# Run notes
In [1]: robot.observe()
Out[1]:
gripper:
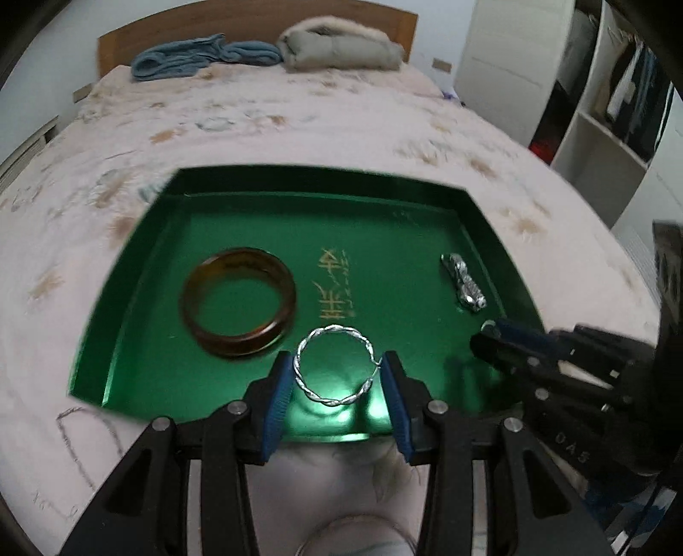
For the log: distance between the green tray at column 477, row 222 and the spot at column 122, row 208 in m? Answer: ~0.38 meters.
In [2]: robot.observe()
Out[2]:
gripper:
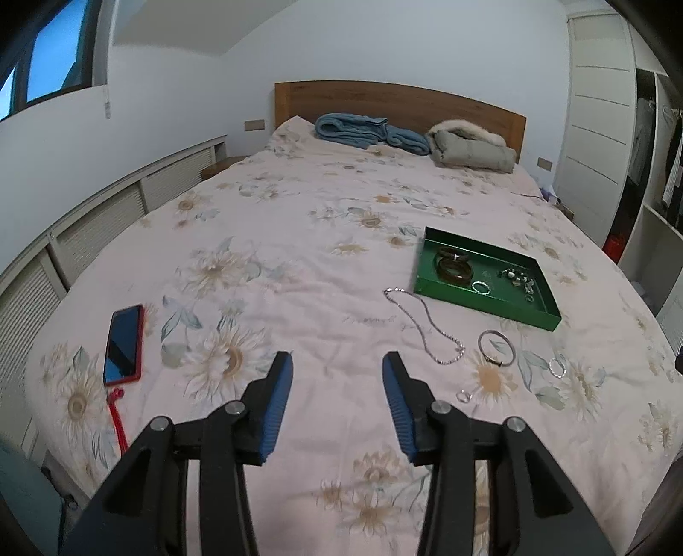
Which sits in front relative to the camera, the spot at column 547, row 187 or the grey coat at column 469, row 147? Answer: The grey coat at column 469, row 147.
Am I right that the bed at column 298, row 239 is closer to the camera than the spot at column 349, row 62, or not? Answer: Yes.
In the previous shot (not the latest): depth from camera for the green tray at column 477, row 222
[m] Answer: ~0.23 meters.
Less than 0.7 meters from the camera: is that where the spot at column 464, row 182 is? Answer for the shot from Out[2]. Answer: No.
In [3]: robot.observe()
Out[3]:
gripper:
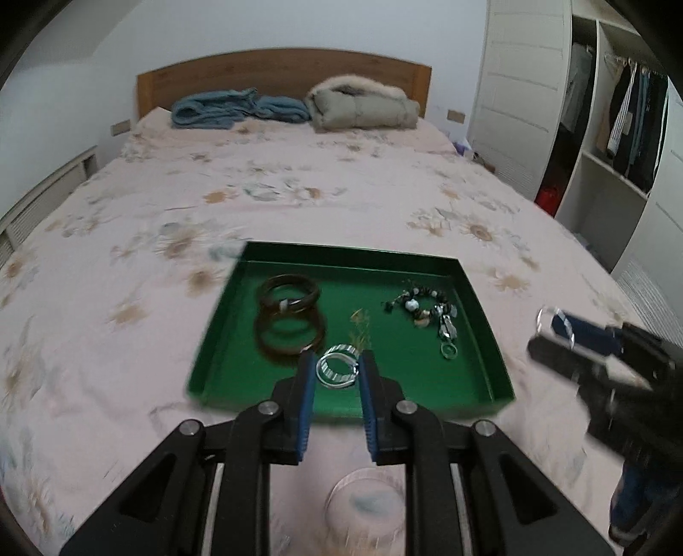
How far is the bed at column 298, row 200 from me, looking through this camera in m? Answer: ~0.50 meters.
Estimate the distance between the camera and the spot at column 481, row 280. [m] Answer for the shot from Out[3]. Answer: ~0.36 meters.
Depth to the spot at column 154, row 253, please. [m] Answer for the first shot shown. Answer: ~0.17 meters.
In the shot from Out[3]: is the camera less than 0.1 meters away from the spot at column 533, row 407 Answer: No.
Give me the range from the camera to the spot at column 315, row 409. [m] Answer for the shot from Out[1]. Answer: ~0.13 meters.
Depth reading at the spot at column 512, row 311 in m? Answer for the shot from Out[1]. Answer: ~0.18 meters.
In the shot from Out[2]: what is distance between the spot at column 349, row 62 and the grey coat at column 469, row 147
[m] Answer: ~1.03 meters.
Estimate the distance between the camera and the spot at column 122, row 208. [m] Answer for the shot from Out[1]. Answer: ~0.21 meters.
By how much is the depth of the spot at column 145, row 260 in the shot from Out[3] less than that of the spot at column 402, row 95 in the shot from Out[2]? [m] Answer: 1.06 meters.
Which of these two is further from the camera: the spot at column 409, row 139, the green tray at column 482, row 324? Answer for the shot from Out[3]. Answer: The spot at column 409, row 139.
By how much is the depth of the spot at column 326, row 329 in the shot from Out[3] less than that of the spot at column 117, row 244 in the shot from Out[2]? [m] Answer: 0.21 meters.
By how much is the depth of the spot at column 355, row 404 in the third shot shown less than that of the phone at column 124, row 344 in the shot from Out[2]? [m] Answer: 0.09 meters.
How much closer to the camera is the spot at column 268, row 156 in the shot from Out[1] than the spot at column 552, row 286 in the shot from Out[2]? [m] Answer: 0.18 meters.
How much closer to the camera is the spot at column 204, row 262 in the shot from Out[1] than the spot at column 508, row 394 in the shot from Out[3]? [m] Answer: 0.04 meters.
